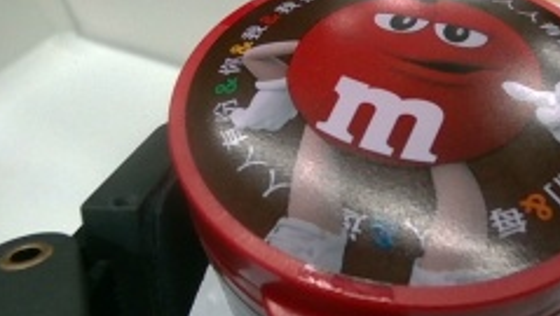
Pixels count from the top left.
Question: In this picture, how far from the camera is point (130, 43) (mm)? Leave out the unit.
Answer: 413

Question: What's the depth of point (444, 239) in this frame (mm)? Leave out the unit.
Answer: 59

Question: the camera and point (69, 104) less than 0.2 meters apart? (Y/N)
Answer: N

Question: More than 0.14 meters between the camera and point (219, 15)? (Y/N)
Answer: Y

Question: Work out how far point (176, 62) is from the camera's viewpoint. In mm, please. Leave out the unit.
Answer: 386

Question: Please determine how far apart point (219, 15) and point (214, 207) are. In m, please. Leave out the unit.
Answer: 0.278

